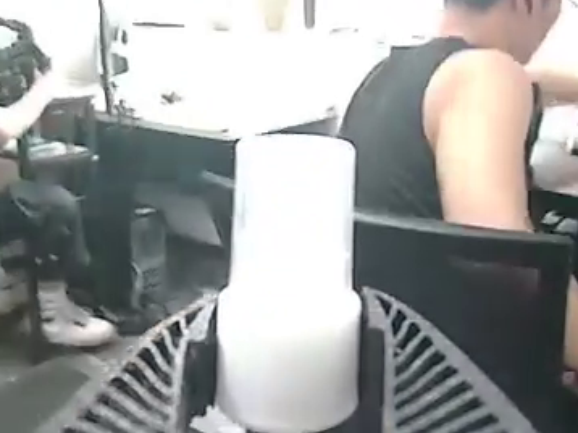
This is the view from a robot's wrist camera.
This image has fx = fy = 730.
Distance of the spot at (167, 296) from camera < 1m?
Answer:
nope
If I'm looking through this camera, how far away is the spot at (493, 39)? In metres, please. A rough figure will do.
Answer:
I'd say 0.9m.
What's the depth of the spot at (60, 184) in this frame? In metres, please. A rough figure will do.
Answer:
It's 2.3m away.
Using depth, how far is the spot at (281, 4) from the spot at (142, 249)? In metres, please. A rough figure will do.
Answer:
I'd say 1.1m.
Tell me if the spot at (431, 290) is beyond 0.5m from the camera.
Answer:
yep
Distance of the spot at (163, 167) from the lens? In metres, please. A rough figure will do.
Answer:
2.5m or so.
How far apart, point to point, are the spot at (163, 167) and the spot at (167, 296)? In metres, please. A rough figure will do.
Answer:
It comes to 0.4m.
